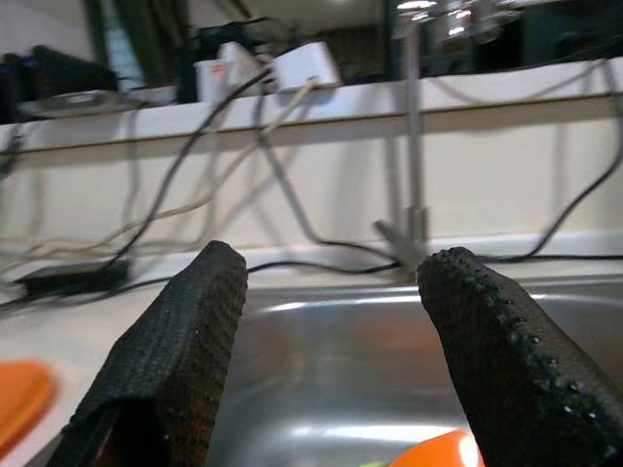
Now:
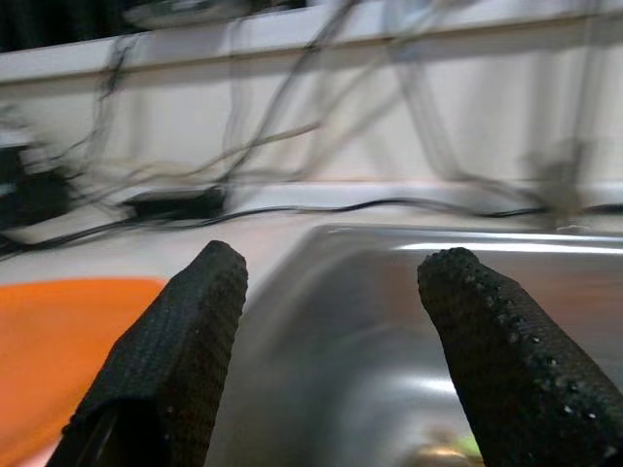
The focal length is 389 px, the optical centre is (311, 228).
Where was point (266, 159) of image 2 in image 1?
[164, 230]
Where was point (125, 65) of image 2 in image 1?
[22, 149]
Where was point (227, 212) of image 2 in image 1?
[128, 283]
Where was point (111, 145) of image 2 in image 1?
[9, 222]
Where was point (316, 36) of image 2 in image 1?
[201, 125]
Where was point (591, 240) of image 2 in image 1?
hidden
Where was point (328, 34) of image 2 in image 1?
[211, 123]
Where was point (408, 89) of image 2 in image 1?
[280, 168]
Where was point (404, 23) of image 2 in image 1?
[274, 115]
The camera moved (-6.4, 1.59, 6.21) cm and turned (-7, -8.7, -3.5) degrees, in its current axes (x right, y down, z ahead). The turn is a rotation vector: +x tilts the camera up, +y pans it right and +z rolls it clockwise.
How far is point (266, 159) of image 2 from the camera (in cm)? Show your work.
Same point in image 1: (164, 230)
Lens distortion: small
Corrected for the turn = (164, 230) rotated by (7, 8.7, 3.5) degrees = (229, 176)
Disparity in x = 229 - 266 = -37 px
Pixels from centre = 229 - 311 = -82 px
Depth = (focal length * move right - pixels from centre * move ahead) / disparity = (389 * (-6.4) - (-82) * 6.21) / (-37) = (-2489.6 - (-509.22)) / (-37) = -1980.38 / (-37) = 53.5 cm
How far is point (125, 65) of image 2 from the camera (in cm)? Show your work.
Same point in image 1: (22, 149)
Lens distortion: small
Corrected for the turn = (22, 149) rotated by (7, 8.7, 3.5) degrees = (103, 93)
Disparity in y = 93 - 65 = 28 px
Pixels from centre = 93 - 228 = -135 px
Depth = (focal length * move down - pixels from centre * move ahead) / disparity = (389 * 1.59 - (-135) * 6.21) / 28 = (618.51 - (-838.35)) / 28 = 1456.86 / 28 = 52.0 cm
